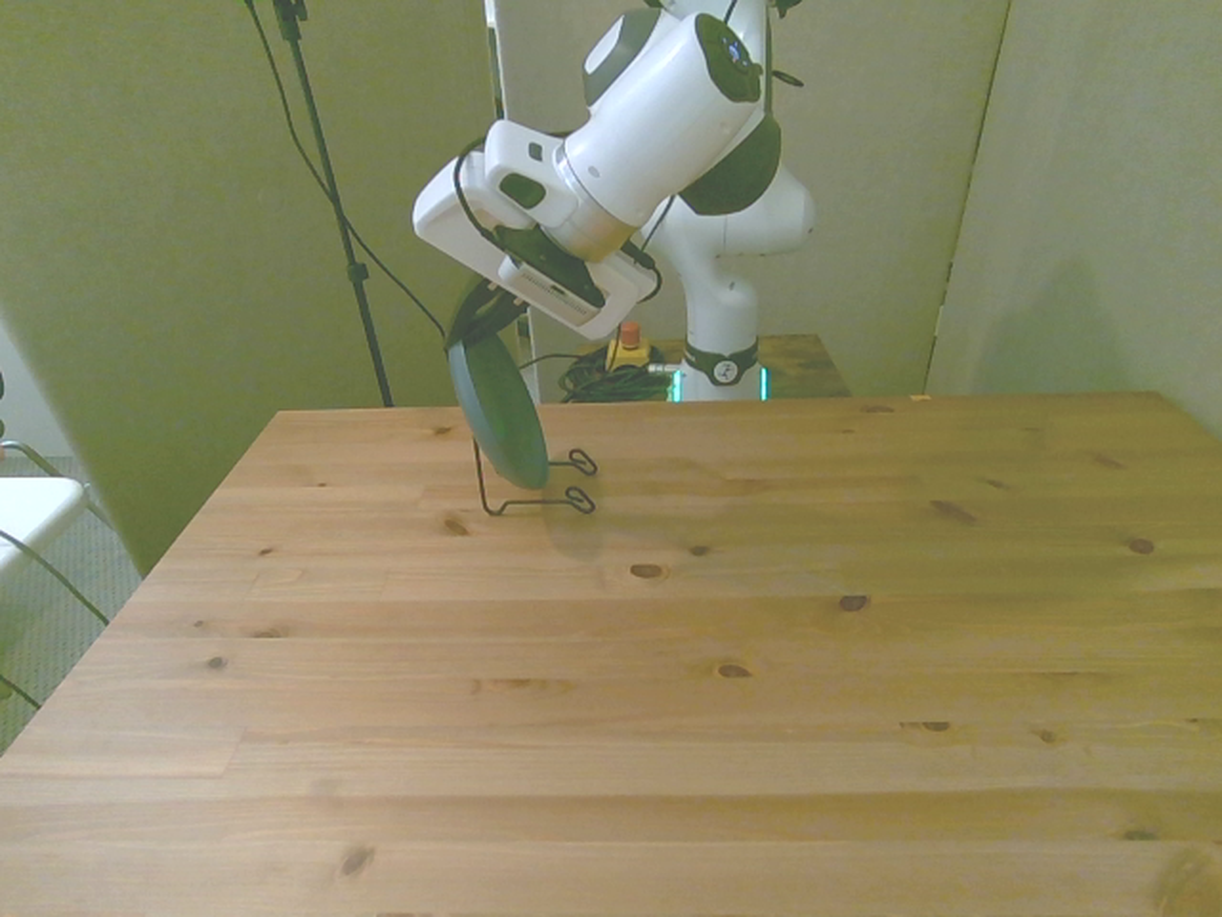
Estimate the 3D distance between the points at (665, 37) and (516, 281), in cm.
21.7
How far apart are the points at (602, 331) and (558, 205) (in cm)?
14.9
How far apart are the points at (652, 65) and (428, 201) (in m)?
0.191
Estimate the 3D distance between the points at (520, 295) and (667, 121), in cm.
20.3
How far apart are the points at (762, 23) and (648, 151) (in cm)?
28.7
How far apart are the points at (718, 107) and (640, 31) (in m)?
0.100
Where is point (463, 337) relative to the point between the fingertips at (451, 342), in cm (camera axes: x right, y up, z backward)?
1.5, 0.2, 1.9
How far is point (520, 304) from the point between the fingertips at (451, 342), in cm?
8.6
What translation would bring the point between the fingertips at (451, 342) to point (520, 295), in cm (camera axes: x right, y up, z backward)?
7.1, 3.3, 5.2
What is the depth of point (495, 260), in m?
0.611
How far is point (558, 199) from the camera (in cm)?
55.0
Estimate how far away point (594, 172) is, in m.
0.540
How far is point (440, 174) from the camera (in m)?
0.577
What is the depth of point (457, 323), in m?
0.672
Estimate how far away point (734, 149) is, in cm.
60.5
